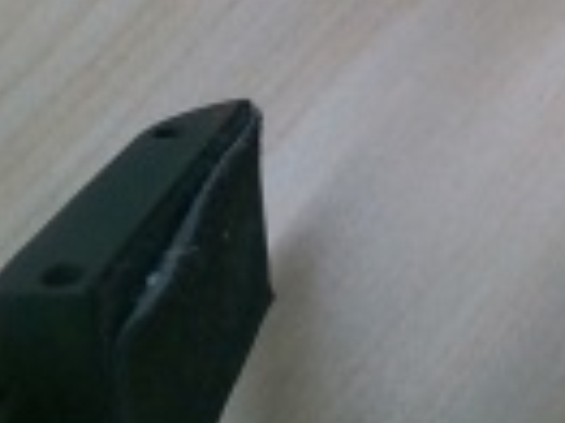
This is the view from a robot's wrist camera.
### Identify whichever of the surface at [446, 334] and the surface at [178, 196] lies farther from the camera.
A: the surface at [178, 196] B: the surface at [446, 334]
B

### The surface at [502, 28] is less than 20 cm from camera, true?
A: Yes B: No
A

### farther from camera: the surface at [200, 239] or the surface at [493, 261]?
A: the surface at [493, 261] B: the surface at [200, 239]
A

### I want to know how far the surface at [562, 45] is from the surface at [502, 28].
0.9 cm

### Quick one: depth of the surface at [562, 45]?
A: 12.7 cm B: 51.1 cm C: 102.5 cm D: 25.4 cm
A

### Estimate depth: the surface at [355, 278].
A: 25.2 cm B: 12.2 cm C: 107.8 cm D: 52.1 cm
B

